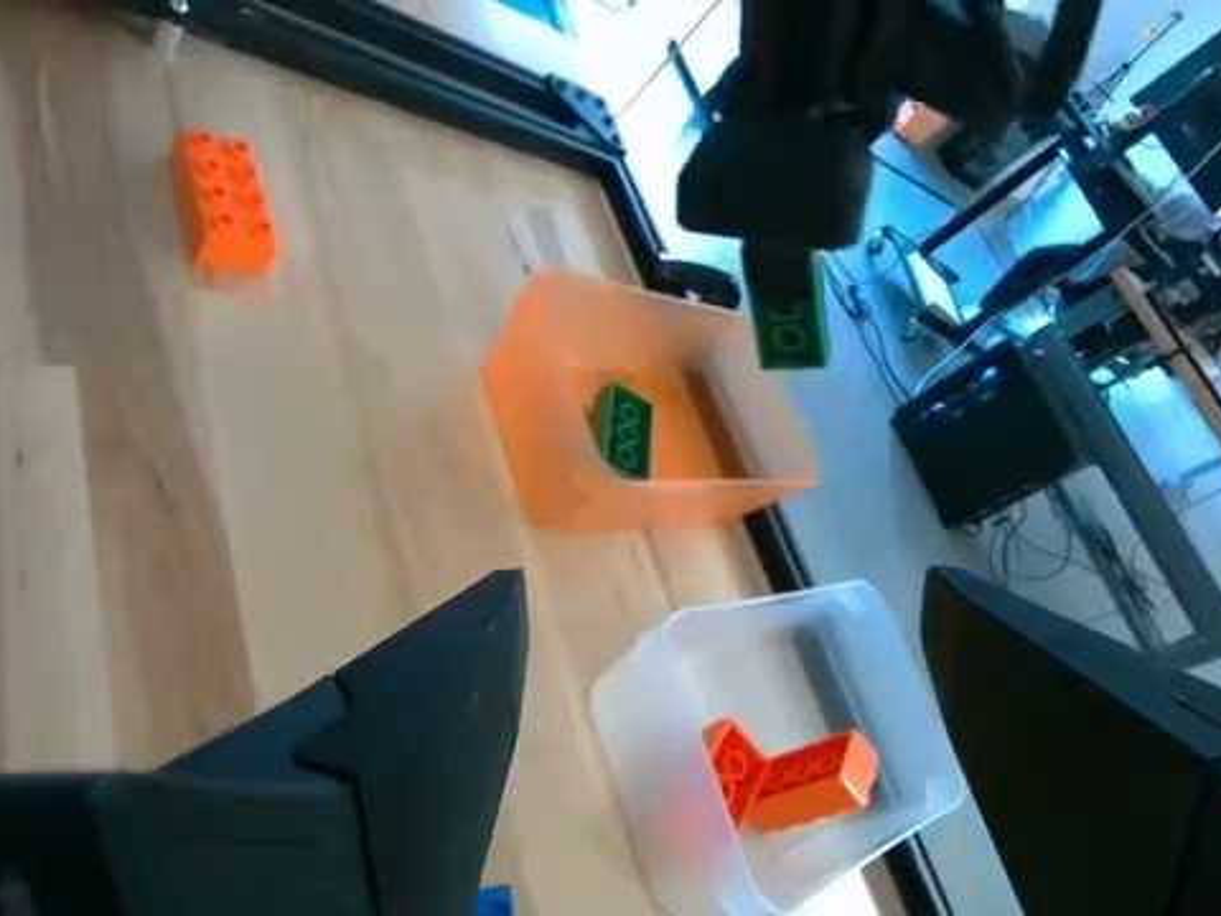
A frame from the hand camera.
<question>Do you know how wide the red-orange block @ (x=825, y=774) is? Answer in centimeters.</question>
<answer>3.3 cm.</answer>
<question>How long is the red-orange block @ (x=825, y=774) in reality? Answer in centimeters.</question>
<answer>6.1 cm.</answer>
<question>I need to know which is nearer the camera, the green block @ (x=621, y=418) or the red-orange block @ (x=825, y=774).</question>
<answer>The red-orange block.</answer>
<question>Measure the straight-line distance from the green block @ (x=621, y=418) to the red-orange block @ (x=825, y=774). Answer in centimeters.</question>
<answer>21.9 cm.</answer>
